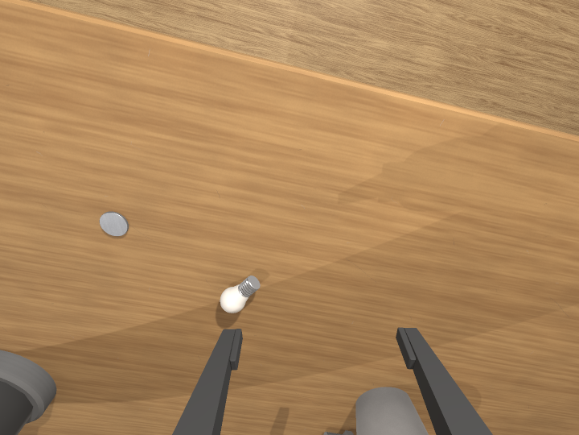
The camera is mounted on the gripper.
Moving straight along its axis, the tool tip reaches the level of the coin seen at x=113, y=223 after 92 millimeters.
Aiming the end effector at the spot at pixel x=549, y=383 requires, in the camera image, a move down.
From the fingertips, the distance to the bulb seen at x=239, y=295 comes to 107 millimeters.
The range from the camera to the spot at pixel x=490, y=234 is 213 millimeters.
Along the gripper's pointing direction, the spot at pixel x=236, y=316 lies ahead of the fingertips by 95 millimeters.
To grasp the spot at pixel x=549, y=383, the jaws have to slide right.
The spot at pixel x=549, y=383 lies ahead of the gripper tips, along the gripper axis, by 95 millimeters.
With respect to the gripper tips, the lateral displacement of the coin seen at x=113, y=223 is 133 millimeters left.
